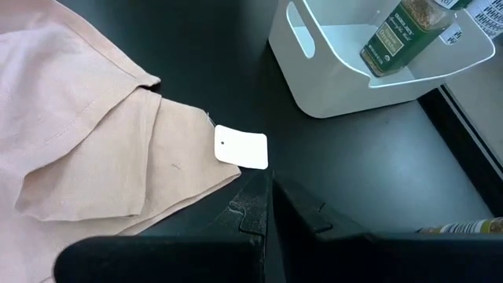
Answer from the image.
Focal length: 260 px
Can you see whether the pink cloth located at (108, 162) or the green-lidded jar located at (420, 19) is farther from the camera? Answer in a sentence.
Given the pink cloth located at (108, 162) and the green-lidded jar located at (420, 19), the farther one from the lens is the green-lidded jar.
Next: overall length of the white tag located at (240, 145). Answer in a sentence.
Based on the photo, the length of the white tag located at (240, 145) is estimated at 4.8 centimetres.
